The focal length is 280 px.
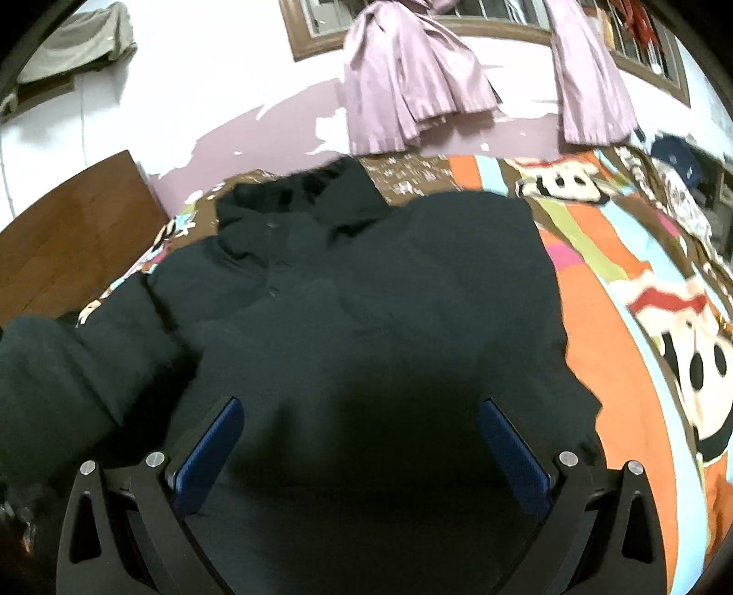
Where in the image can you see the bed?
(632, 330)

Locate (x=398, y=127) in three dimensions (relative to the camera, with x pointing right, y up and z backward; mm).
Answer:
(106, 572, -697)

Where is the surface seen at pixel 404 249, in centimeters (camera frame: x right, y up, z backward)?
(3.7, 6.2, -24.8)

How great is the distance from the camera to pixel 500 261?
20.3 cm

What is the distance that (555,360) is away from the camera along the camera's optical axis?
0.458 ft

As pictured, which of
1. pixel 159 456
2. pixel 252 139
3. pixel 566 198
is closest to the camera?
pixel 159 456

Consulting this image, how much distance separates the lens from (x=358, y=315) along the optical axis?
8.07 inches

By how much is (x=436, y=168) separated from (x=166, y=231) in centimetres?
89.1

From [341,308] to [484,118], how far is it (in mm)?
913

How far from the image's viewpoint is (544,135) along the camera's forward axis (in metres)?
0.672

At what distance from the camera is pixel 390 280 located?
0.742 ft

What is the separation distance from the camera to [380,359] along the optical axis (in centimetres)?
17.3

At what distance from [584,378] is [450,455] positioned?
0.382 feet

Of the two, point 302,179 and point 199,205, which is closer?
point 302,179

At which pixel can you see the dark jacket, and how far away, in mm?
[367,293], 221 mm

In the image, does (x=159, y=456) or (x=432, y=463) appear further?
(x=432, y=463)

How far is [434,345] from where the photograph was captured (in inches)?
6.77

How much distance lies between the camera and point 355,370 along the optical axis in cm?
17.0

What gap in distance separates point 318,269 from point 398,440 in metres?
0.214
